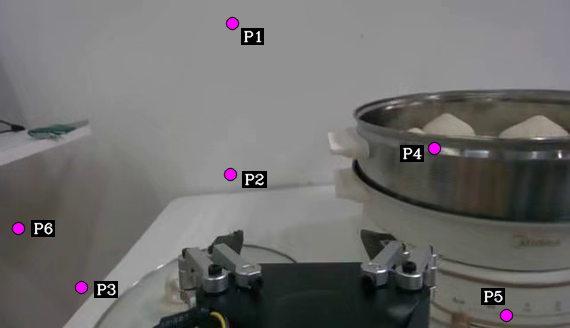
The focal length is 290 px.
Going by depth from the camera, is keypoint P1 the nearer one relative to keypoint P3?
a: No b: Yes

b

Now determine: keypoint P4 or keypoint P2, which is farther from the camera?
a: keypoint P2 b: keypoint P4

a

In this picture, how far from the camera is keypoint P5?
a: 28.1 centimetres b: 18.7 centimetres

a

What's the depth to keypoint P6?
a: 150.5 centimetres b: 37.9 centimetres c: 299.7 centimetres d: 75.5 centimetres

d

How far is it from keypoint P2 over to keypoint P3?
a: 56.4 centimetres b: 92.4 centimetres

a

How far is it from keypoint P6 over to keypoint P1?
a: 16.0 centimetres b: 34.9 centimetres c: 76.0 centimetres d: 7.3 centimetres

c

